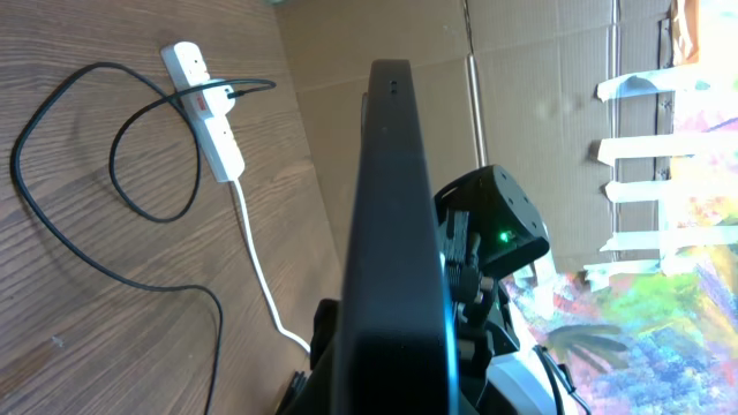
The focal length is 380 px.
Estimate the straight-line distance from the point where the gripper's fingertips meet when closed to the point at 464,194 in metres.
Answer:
0.164

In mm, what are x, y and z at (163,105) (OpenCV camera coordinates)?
(-277, -138, 499)

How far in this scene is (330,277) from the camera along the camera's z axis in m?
1.006

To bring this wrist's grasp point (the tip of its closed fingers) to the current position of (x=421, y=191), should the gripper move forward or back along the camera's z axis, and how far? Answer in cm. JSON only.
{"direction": "back", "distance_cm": 2.5}

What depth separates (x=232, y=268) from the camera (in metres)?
0.594

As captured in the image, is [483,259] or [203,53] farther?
[203,53]

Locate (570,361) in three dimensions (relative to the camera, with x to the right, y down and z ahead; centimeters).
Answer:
(58.6, 44.9, 108.9)

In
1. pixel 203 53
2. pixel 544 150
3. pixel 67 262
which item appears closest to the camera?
pixel 67 262

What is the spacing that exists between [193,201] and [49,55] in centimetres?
22.6

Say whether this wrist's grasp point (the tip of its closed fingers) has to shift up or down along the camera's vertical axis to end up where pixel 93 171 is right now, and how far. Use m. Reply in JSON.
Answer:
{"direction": "up", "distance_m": 0.072}

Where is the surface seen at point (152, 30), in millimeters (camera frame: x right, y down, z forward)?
(-294, -240, 502)

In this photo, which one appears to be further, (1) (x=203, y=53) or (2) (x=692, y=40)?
(2) (x=692, y=40)

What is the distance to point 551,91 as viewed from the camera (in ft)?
2.802

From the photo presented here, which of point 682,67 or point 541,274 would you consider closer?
point 682,67

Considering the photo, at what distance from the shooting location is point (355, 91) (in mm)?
932

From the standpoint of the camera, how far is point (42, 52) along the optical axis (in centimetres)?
35.4

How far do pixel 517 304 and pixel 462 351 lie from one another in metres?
0.943

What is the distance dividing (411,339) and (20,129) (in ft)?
1.405

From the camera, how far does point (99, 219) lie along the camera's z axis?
0.387 m

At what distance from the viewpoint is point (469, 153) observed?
0.934 m

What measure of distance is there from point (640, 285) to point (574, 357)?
283mm

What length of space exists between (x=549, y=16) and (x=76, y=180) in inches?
35.38

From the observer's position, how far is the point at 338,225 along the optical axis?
1068 millimetres

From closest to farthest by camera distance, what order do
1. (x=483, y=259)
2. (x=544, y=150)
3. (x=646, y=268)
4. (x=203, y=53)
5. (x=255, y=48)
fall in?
(x=483, y=259) → (x=203, y=53) → (x=255, y=48) → (x=544, y=150) → (x=646, y=268)

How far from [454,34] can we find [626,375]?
106.9 centimetres

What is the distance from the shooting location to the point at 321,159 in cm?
100.8

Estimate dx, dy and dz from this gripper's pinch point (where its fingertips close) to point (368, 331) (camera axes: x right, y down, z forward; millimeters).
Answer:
(1, -18, -47)
